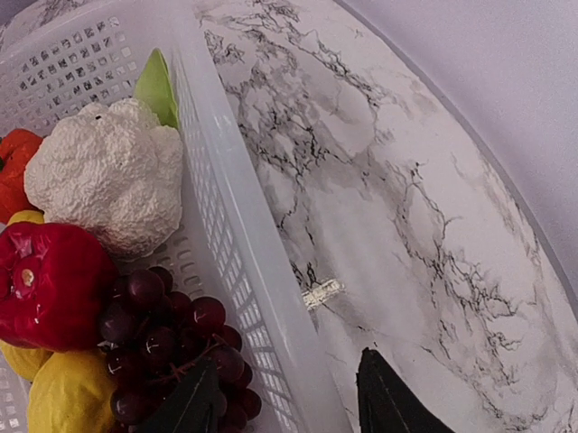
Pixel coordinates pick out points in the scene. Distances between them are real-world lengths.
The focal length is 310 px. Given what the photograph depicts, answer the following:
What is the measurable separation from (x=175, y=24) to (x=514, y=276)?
30.2 centimetres

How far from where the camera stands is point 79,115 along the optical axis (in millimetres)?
160

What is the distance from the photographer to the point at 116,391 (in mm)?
120

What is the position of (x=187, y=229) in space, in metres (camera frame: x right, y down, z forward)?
(-0.066, 0.011, 0.210)

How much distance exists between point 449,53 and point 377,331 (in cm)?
25.9

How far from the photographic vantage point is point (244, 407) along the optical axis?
13.4 centimetres

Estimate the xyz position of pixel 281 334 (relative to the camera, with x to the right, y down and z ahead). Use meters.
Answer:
(0.000, 0.038, 0.093)

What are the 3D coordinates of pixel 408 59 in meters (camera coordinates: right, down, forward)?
(0.132, -0.161, 0.279)

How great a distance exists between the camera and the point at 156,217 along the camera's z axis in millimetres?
170

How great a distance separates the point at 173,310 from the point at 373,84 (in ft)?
0.817

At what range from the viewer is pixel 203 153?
13.7 centimetres

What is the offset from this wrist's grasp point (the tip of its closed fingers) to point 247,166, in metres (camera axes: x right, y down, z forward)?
(-0.014, -0.069, 0.018)

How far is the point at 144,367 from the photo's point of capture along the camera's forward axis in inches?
5.07

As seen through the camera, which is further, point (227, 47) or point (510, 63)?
point (227, 47)

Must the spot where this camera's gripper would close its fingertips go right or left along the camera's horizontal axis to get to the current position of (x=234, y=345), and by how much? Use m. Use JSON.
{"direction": "left", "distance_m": 0.026}

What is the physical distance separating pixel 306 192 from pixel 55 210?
0.551 ft

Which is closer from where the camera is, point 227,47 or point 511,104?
point 511,104

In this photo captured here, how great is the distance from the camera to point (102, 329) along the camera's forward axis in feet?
0.411

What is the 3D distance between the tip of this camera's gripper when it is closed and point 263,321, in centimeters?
1.9

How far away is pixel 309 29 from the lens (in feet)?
0.962

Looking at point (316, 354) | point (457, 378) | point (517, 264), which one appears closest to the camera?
point (316, 354)

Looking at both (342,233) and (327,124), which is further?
(327,124)

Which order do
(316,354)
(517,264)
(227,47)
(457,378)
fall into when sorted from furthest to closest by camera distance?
(227,47)
(517,264)
(457,378)
(316,354)

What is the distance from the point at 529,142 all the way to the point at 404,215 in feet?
0.464

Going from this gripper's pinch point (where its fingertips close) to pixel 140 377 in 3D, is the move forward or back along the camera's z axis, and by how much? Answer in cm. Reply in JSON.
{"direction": "forward", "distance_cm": 3.3}

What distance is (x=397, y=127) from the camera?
0.246 meters

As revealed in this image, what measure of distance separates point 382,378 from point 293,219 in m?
0.149
